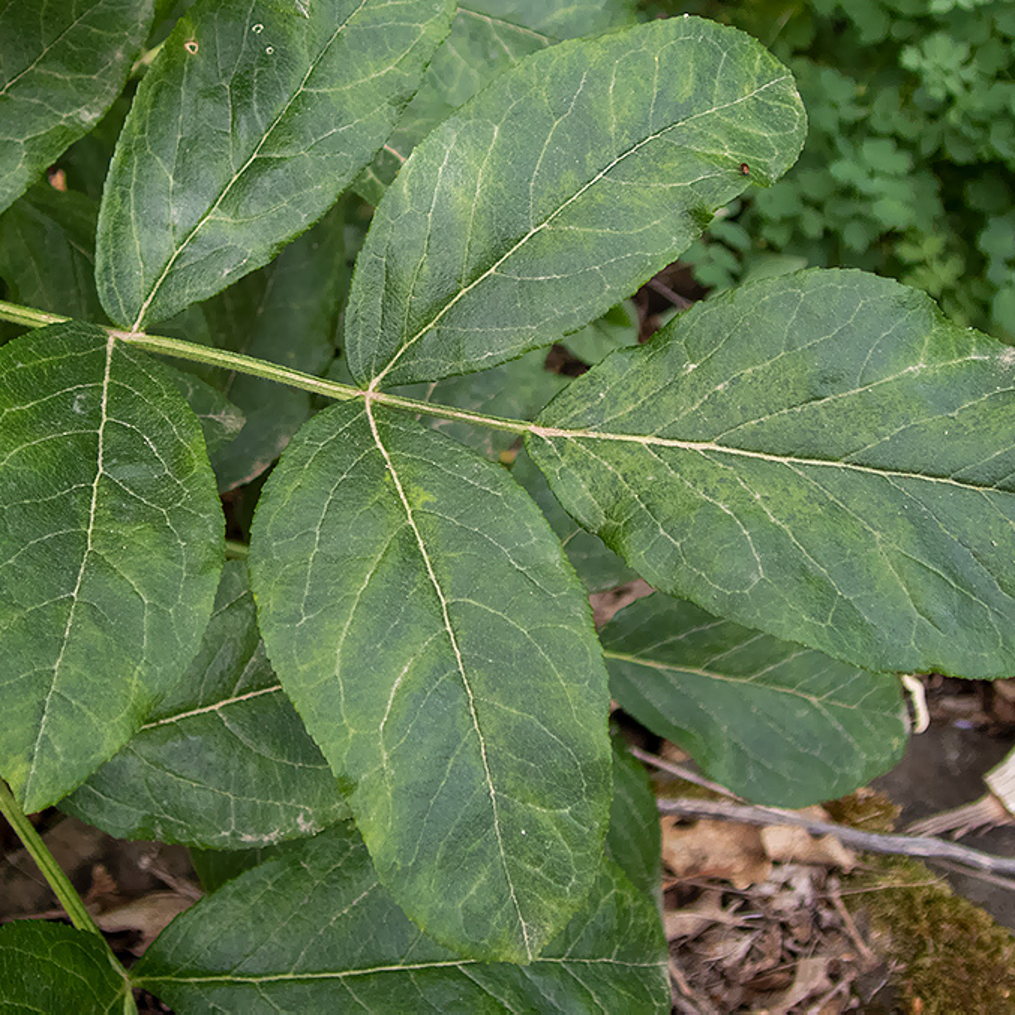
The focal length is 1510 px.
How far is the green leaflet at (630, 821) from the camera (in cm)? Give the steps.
Edge pixels: (615, 735), (659, 906)
True size ≈ 2.8 cm
Size in pixels = √((659 − 615)² + (906 − 735)²) = 177 px
Distance = focal length × true size ÷ size in pixels = 1510 × 2.8 ÷ 177 = 23.9 cm
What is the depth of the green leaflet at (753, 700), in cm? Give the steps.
Edge pixels: (599, 638), (904, 749)
True size ≈ 5.4 cm
Size in pixels = √((904 − 599)² + (749 − 638)²) = 325 px
Distance = focal length × true size ÷ size in pixels = 1510 × 5.4 ÷ 325 = 25.1 cm
